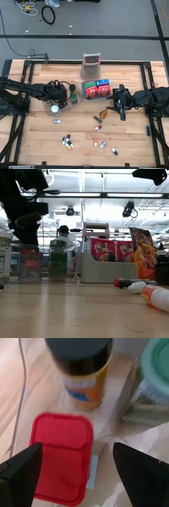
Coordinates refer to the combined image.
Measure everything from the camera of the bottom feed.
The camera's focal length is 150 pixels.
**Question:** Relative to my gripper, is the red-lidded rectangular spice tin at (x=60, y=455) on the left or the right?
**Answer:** left

